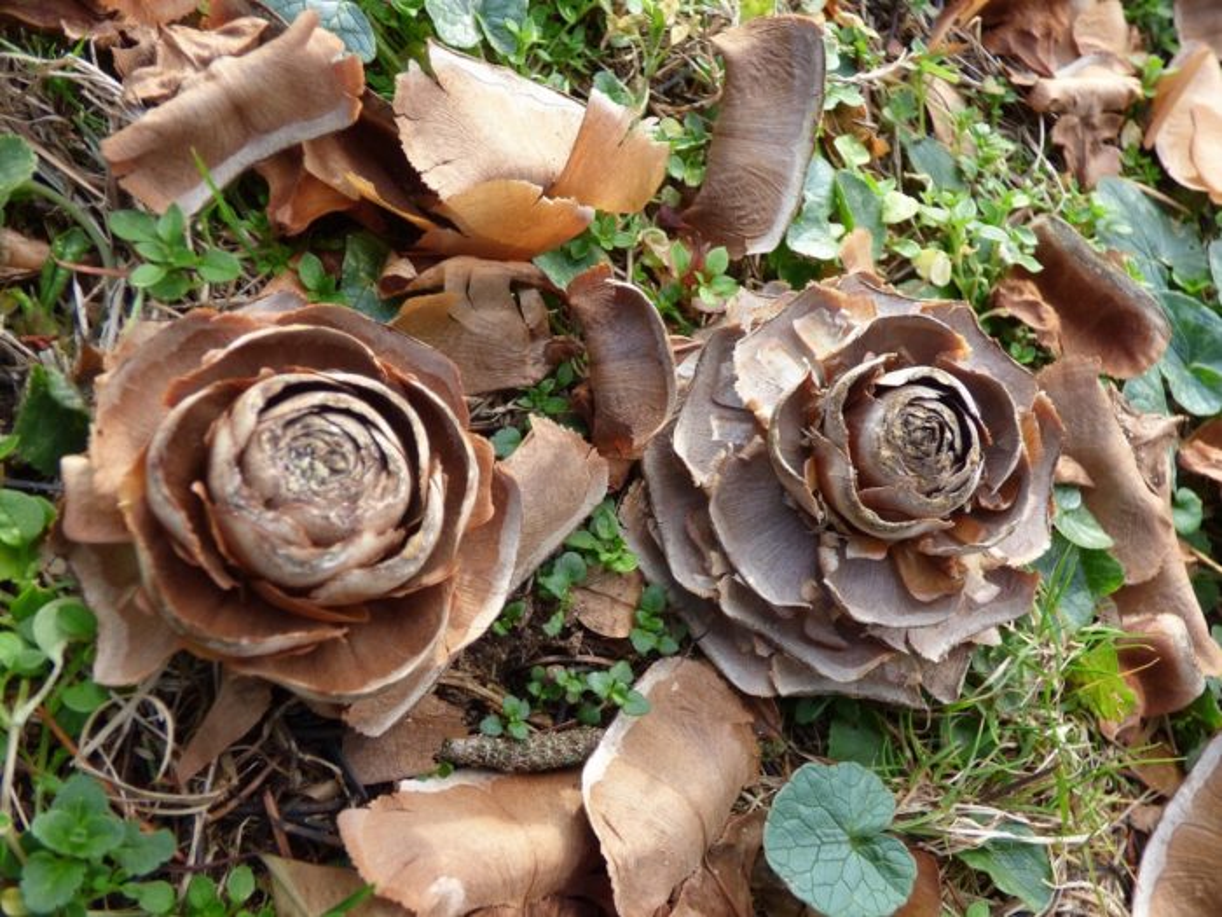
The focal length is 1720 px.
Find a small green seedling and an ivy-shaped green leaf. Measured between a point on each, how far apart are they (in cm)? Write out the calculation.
Small green seedling: at (170, 254), depth: about 23.1 cm
Ivy-shaped green leaf: at (49, 421), depth: about 22.1 cm
Gap across the image: about 2.6 cm
Depth gap = 23.1 - 22.1 = 1.0 cm
Straight-line distance = sqrt(gap across the image^2 + depth gap^2) = sqrt(2.6^2 + 1.0^2) = 2.8 cm
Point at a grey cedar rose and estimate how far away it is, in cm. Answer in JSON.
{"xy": [849, 495], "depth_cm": 23.9}
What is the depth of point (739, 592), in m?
0.25
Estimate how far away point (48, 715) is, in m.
0.22
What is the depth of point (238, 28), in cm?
23.9
